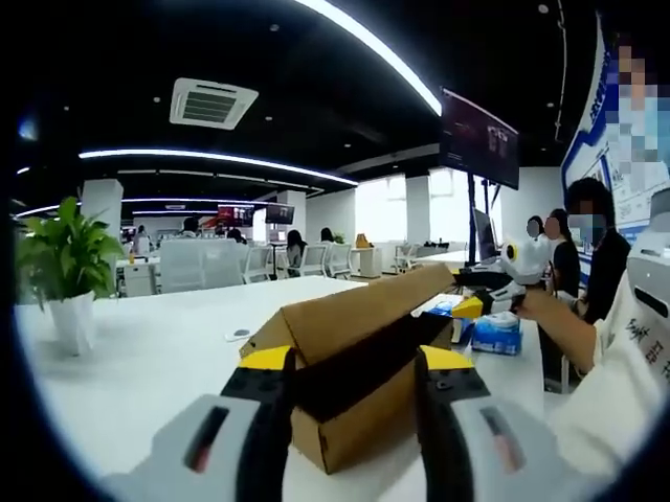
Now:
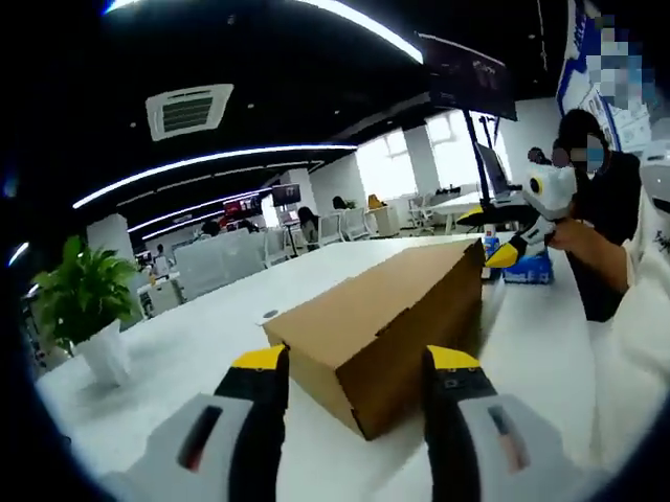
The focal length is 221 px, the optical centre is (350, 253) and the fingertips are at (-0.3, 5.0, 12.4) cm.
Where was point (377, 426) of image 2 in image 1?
[340, 459]
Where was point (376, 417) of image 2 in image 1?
[342, 448]
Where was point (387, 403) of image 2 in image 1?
[356, 434]
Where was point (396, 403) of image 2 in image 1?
[363, 436]
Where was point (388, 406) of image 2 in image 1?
[355, 438]
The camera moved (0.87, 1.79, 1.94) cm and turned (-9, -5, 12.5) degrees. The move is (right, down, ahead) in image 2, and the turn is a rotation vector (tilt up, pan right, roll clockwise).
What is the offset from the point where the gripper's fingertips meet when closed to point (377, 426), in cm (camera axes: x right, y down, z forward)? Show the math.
Match in image 1: (340, 459)
Lens distortion: too large to triangulate
Depth by eye ≈ 15.3 cm
Right of the camera ≈ 2.4 cm
Down from the camera ≈ 15.7 cm
Offset = (right, down, depth) - fingertips = (2.4, 15.7, 15.3) - (-0.3, 5.0, 12.4) = (2.7, 10.7, 2.9) cm
Would closing now pinch that exact spot? no
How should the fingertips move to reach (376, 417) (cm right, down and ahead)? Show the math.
Match in image 1: (342, 448)
Lens distortion: too large to triangulate
Depth by eye ≈ 15.1 cm
Right of the camera ≈ 2.2 cm
Down from the camera ≈ 14.3 cm
Offset = (right, down, depth) - fingertips = (2.2, 14.3, 15.1) - (-0.3, 5.0, 12.4) = (2.5, 9.3, 2.7) cm
Would closing now pinch that exact spot? no
